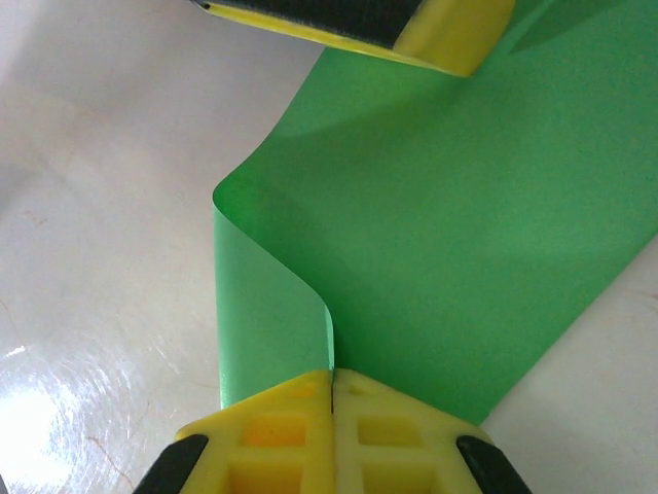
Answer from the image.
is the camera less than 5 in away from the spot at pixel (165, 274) no
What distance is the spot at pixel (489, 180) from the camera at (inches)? approx. 3.7 in
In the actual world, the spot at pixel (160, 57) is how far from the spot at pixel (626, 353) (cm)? approx. 18.3 cm
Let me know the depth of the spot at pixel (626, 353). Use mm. approx. 79 mm
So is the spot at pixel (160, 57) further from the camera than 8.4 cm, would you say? yes
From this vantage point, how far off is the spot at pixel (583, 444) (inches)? approx. 3.2 in
